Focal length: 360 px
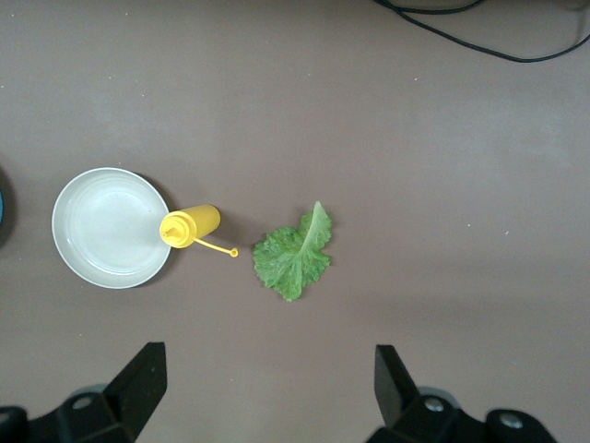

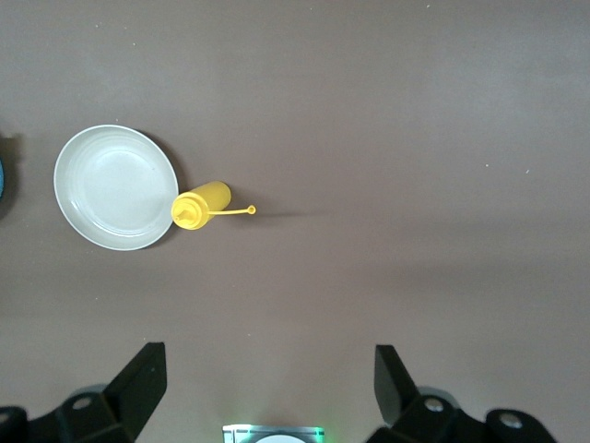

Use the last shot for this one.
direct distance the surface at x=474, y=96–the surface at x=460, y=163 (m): 0.101
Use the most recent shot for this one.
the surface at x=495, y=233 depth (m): 0.580
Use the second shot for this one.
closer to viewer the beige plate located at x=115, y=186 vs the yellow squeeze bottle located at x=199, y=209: yellow squeeze bottle
